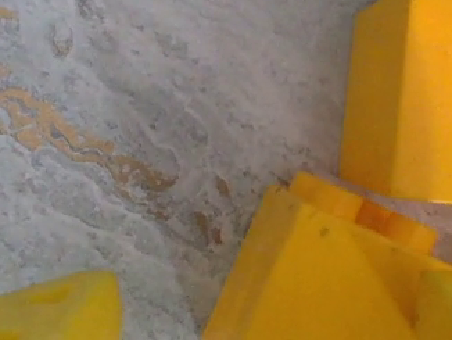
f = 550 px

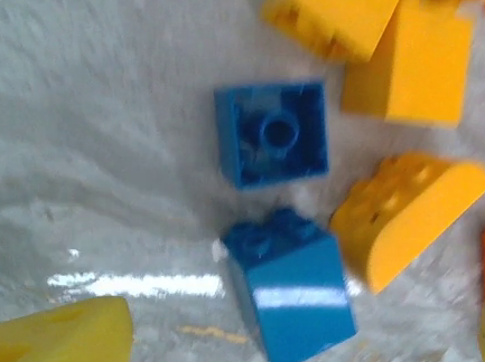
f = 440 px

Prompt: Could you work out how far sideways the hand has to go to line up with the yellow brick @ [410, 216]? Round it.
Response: right: 0.04 m

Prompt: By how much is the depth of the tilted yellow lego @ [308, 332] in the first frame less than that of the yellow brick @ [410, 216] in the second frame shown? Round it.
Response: 0.06 m

